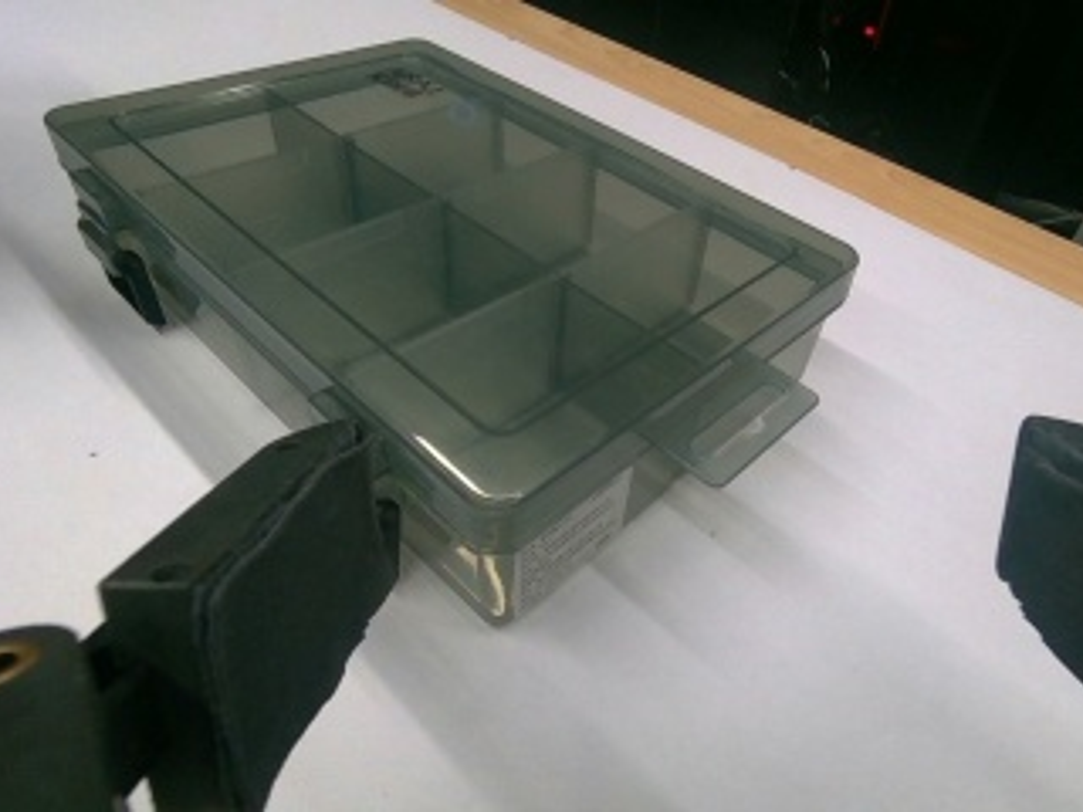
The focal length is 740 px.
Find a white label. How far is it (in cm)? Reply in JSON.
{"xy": [566, 546], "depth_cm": 15.9}
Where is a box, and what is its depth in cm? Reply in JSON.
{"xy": [461, 275], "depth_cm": 21.9}
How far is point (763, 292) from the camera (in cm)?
18.7
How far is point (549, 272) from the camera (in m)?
0.188
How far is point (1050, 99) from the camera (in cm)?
155.6
